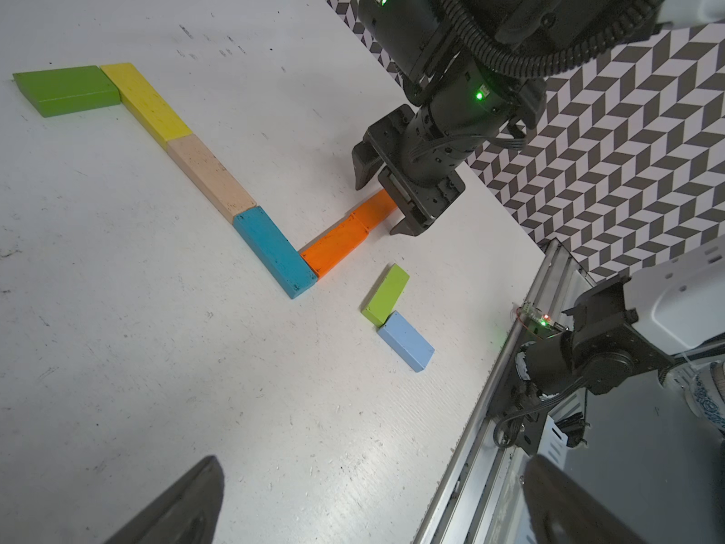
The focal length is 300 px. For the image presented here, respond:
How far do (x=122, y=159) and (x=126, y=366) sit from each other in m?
0.175

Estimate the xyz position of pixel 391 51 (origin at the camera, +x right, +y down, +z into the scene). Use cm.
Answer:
(2.2, -15.2, 23.6)

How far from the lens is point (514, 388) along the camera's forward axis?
35.4 cm

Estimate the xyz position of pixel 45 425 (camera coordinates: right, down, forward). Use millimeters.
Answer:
(-191, 86, 176)

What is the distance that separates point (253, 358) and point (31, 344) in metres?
0.137

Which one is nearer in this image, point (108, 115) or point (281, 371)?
point (281, 371)

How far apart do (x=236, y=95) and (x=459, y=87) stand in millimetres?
280

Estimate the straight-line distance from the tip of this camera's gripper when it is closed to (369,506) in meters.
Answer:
0.191

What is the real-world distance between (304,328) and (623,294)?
0.950 ft

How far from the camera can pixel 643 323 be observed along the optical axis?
24.9 cm

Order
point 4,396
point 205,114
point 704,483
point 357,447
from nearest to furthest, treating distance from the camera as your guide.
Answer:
point 4,396 → point 357,447 → point 205,114 → point 704,483

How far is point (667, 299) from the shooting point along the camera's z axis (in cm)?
23.9

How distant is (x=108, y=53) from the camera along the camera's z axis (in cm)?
31.8

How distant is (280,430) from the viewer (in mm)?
233

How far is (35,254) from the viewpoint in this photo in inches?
8.33

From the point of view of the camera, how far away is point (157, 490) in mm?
185

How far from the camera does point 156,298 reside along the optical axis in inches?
9.21

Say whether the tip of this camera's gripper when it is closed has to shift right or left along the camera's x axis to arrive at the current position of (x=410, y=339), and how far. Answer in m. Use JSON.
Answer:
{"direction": "right", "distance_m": 0.052}

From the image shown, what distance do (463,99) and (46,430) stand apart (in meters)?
0.335

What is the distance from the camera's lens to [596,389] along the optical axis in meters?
0.284

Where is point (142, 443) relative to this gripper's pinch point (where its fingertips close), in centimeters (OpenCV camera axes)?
(-14.4, 5.0, 10.0)

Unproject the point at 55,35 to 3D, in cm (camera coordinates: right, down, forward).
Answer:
(-29.3, -20.9, 29.9)

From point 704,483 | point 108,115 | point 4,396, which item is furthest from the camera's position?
point 704,483

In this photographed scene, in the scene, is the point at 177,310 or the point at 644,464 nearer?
the point at 177,310

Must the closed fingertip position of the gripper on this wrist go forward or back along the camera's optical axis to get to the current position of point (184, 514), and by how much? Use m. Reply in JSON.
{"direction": "back", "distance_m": 0.024}

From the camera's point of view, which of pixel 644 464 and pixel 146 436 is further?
pixel 644 464

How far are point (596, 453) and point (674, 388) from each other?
0.304m
